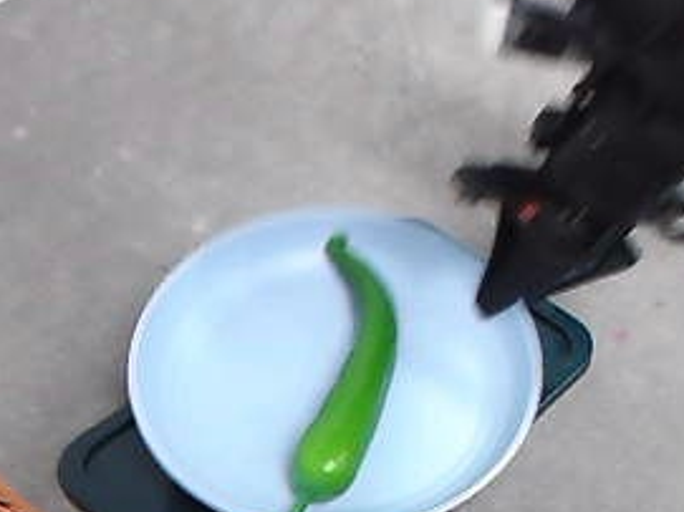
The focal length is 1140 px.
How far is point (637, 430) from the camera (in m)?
0.625
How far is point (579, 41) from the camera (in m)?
0.508
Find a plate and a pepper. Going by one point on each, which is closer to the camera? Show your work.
Plate: at (241, 339), depth ≈ 64.4 cm
Pepper: at (336, 440), depth ≈ 58.1 cm
Compare the depths: 58.1 < 64.4
Closer: pepper
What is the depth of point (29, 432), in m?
0.600
